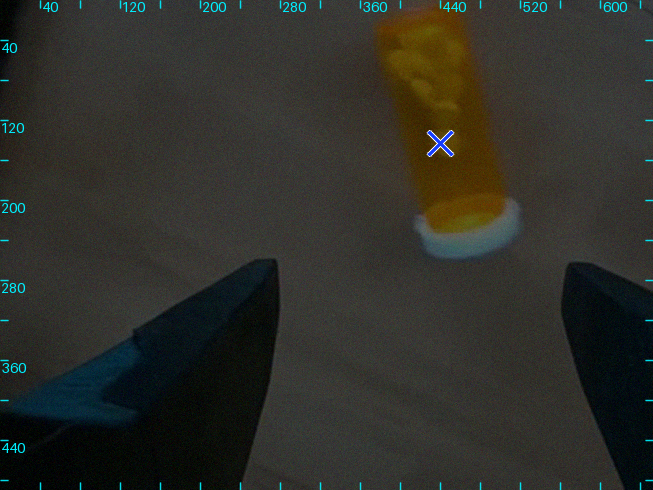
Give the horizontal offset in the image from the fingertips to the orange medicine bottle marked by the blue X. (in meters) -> 0.006m right.
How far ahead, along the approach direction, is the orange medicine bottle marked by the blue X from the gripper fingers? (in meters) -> 0.060m.
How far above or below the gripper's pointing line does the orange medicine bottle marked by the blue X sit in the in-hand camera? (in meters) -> 0.010m up.
